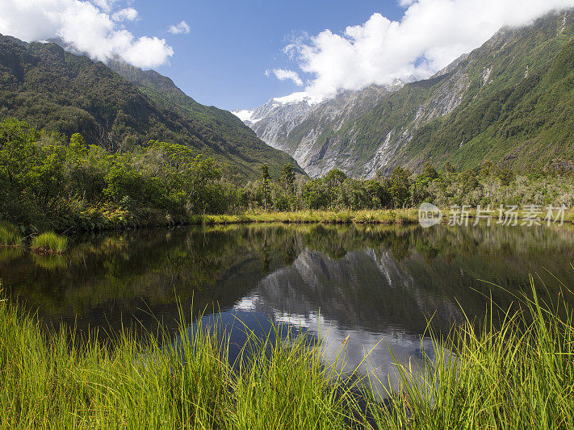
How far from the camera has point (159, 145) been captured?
120 feet

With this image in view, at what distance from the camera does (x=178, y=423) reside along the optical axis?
6.49 ft

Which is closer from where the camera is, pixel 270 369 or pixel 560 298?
pixel 270 369

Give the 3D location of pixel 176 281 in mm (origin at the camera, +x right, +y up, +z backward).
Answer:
(-3008, -1819, -8167)

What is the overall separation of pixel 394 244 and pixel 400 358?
524 inches

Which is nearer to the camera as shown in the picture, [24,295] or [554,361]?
[554,361]

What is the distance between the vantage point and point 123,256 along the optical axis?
12210 millimetres

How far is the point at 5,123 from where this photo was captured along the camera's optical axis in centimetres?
1419

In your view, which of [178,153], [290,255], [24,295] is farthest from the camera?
[178,153]

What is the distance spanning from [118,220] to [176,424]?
2646 centimetres

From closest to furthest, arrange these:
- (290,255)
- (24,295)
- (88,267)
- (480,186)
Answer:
1. (24,295)
2. (88,267)
3. (290,255)
4. (480,186)

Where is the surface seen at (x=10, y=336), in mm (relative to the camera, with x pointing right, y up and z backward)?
(-2791, -1232, -2973)

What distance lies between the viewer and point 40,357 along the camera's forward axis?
2.70 meters

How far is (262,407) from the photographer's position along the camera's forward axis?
5.84 feet

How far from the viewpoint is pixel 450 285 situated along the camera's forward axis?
326 inches

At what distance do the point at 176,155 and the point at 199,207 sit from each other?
24.6 feet

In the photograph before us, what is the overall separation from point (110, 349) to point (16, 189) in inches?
631

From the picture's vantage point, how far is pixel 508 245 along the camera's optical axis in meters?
15.9

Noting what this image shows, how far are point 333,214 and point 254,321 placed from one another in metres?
32.8

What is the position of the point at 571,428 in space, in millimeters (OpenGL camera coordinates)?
(1373, -1037, -1542)

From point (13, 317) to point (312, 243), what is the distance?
51.0ft

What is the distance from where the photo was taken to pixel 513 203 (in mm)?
52941

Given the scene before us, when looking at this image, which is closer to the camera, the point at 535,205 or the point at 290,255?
the point at 290,255
